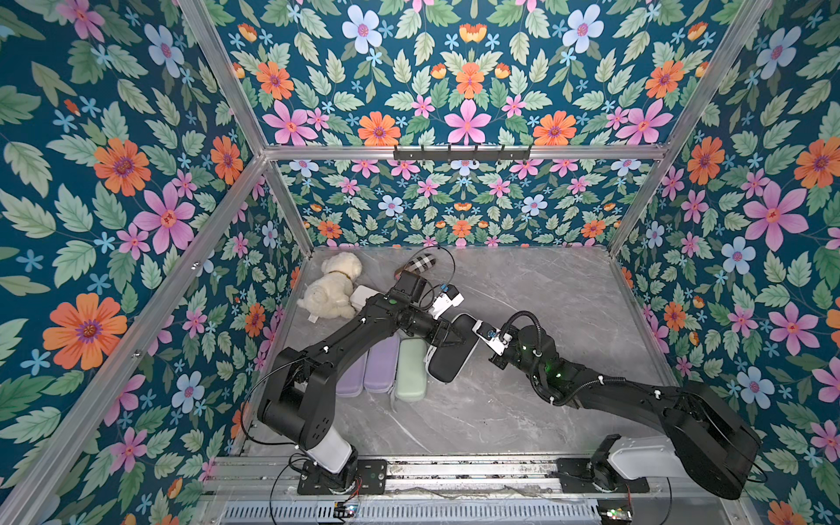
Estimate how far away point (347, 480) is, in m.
0.663
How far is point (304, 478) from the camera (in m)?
0.749
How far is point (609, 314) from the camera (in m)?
1.051
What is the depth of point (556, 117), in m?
0.889
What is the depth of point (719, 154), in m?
0.800
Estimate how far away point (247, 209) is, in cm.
91.4
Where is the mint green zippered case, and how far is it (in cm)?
(411, 383), 86.5 cm
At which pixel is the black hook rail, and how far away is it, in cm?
(423, 156), 94.1 cm
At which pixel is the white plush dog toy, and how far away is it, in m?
(330, 294), 0.989 m
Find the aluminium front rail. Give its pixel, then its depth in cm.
(232, 477), 76.7 cm
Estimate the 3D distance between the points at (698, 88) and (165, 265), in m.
1.316
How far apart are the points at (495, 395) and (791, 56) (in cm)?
96.9
